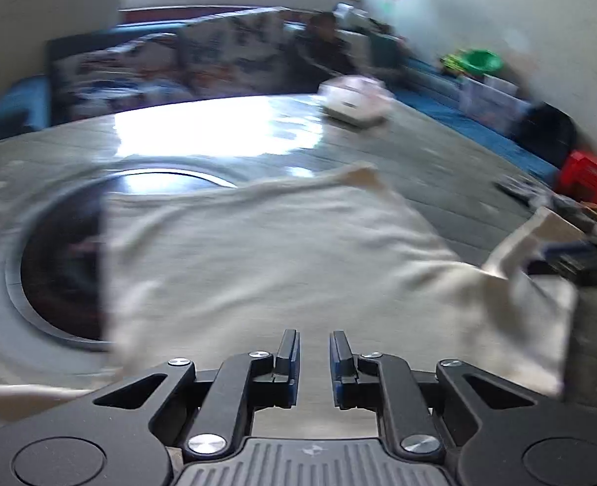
Prompt: Next, the distance between the spot at pixel column 342, row 366 and the dark round plate @ column 60, row 248. In centimeters, please. Just the number.
Response: 27.0

Prompt: Need depth of the spot at pixel column 220, row 481 from the camera. In centimeters, please. Just the number.
Response: 4.7

Prompt: Between the dark round plate @ column 60, row 248 and the spot at pixel column 549, row 106, what's closest to the camera?
Response: dark round plate @ column 60, row 248

Prompt: I need to know: is the spot at pixel column 366, row 43 nearer the camera than the spot at pixel column 342, row 366 is? (Y/N)
Response: N

Prompt: Find the distance between the spot at pixel column 549, row 106 and the spot at pixel column 559, row 99. In centimeters, please. Just the number.
Response: 15.6

Prompt: Answer this for the image: the spot at pixel column 559, row 99 closer to the camera than the spot at pixel column 87, row 40? (Y/N)
Response: N

Prompt: depth from camera for the spot at pixel column 537, row 329
In centimeters, please. Just the number.
Response: 24.1

